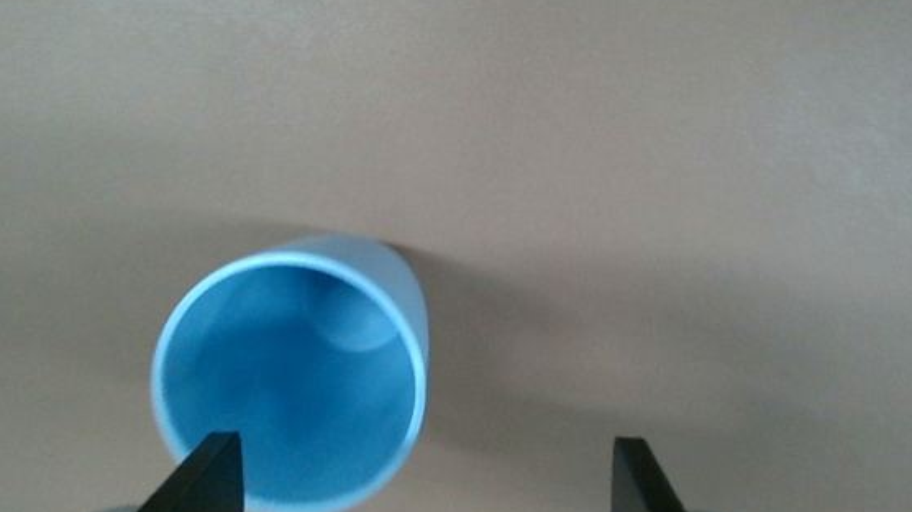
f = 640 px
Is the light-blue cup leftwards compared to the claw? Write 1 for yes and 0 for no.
1
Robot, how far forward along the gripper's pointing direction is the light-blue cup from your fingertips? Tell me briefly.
Looks like 4.0 in.
